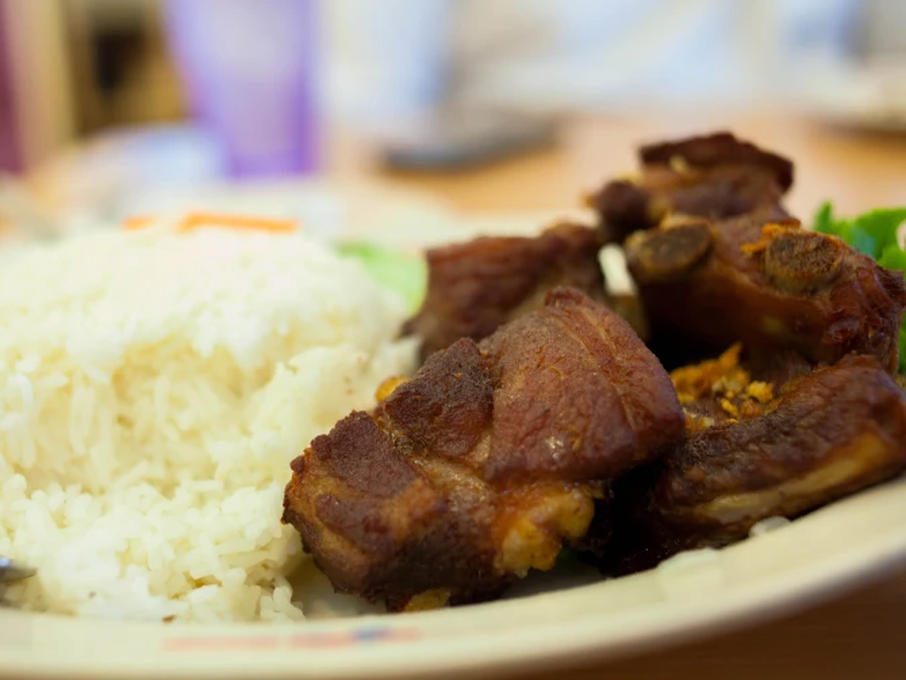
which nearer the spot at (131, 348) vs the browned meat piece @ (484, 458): the browned meat piece @ (484, 458)
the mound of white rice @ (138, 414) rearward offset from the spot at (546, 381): 3 cm
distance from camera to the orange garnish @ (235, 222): 29 cm
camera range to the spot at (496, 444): 19 cm
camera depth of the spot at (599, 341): 20 cm
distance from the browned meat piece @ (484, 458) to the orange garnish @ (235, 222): 12 cm
